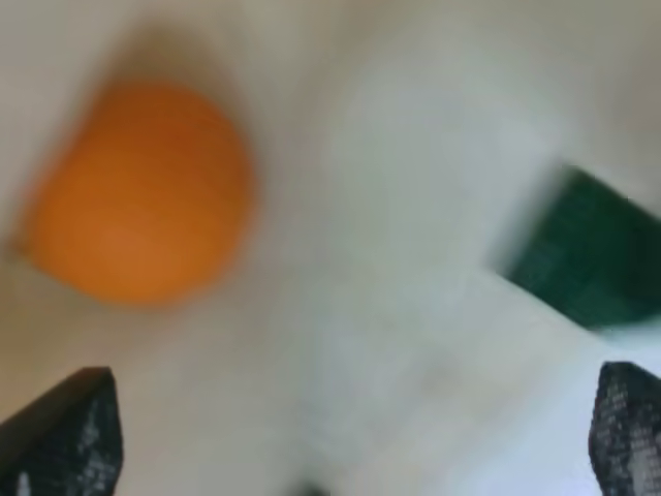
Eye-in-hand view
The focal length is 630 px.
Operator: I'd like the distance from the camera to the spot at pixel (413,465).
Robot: 0.242 m.
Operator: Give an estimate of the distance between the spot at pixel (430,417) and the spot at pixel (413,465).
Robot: 0.020 m.
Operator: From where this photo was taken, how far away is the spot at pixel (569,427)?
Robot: 0.226 m.
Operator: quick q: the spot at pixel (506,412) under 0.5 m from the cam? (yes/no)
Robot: Yes.
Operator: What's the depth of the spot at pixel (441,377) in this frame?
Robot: 0.238 m.
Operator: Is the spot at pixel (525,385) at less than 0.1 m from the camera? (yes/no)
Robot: No.
